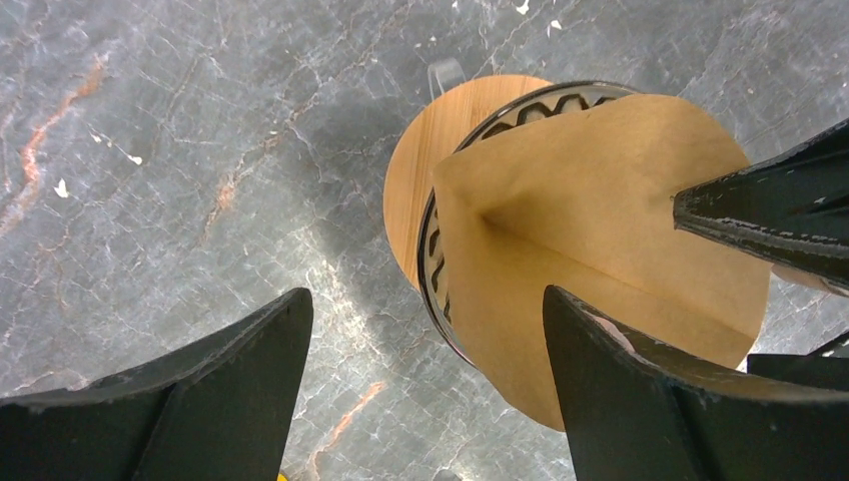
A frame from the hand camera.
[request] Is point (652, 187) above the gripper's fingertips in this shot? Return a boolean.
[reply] true
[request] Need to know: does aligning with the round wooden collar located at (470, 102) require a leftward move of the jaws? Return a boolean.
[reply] false
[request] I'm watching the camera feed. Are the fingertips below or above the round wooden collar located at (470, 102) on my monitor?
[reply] below
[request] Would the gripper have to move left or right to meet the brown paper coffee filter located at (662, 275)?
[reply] right
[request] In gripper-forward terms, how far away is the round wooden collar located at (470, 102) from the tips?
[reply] 9.5 centimetres
